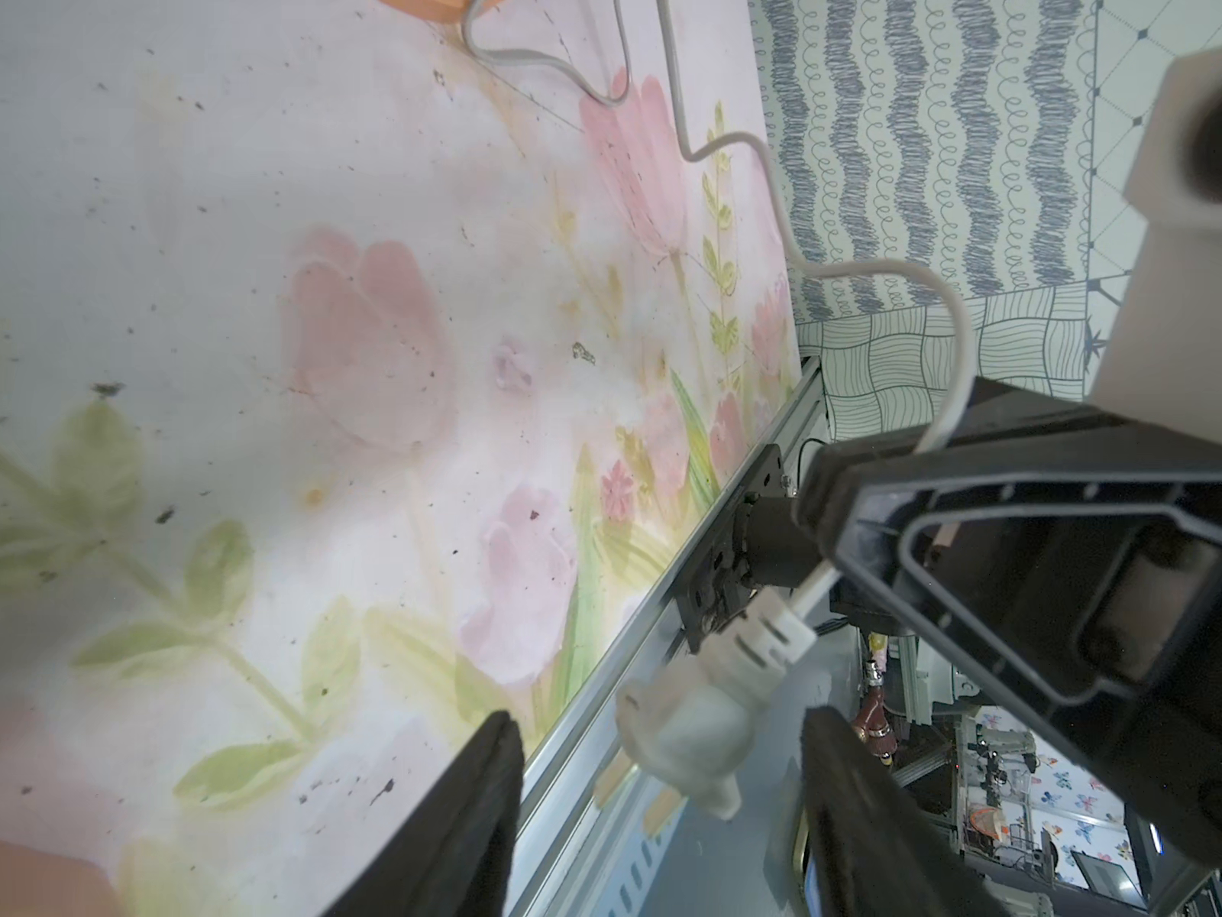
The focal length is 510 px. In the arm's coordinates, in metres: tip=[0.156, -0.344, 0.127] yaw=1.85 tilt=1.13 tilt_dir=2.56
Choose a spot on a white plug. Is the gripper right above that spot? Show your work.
White plug: at (684, 717)
Spot straight below the gripper: (661, 737)
Gap right in the image ≈ -0.002 m
Gap up in the image ≈ 0.005 m
Image right, in the arm's axes = (cos(yaw), sin(yaw)) = (cos(1.85), sin(1.85)) = (-0.276, 0.961)
Image up, in the arm's axes = (-sin(yaw), cos(yaw)) = (-0.961, -0.276)
Move = gap right * image right + gap up * image up = -0.002 * (-0.276, 0.961) + 0.005 * (-0.961, -0.276) = (-0.004, -0.003) m
Goal = tip + move = (0.156, -0.344) + (-0.004, -0.003) = (0.152, -0.347) m
Distance to move = sqrt((-0.004)^2 + (-0.003)^2) = 0.005 m
Lined up (within 0.02 m)? 0.005 < 0.02, so yes
